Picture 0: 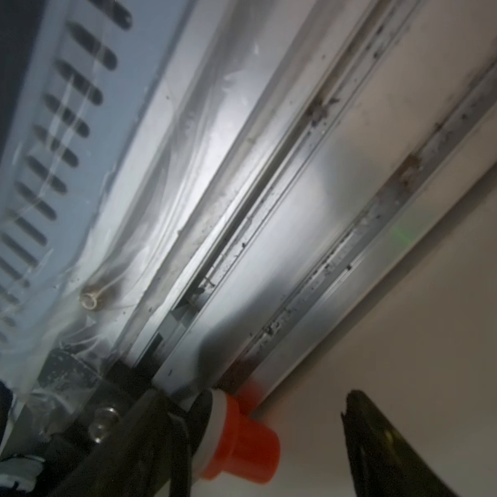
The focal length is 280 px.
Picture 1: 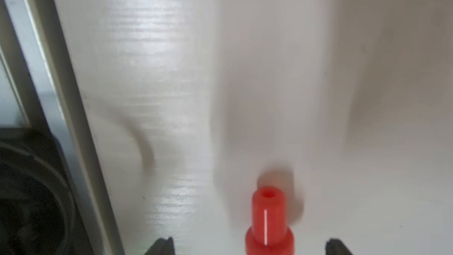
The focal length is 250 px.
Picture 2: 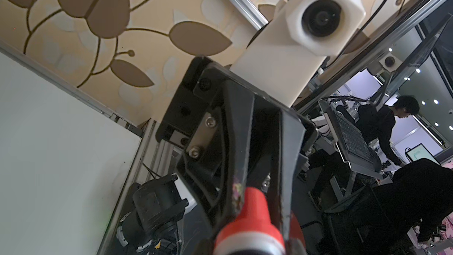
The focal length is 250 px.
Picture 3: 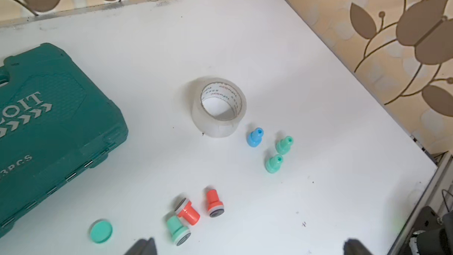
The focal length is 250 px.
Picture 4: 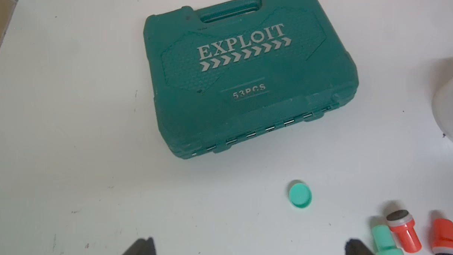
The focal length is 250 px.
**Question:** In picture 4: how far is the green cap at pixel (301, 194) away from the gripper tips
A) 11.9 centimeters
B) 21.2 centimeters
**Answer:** B)

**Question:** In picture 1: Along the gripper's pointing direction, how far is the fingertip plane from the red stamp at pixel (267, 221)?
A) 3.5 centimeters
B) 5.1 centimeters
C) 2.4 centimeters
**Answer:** C)

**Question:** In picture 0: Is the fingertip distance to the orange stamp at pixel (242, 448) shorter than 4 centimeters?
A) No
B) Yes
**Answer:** B)

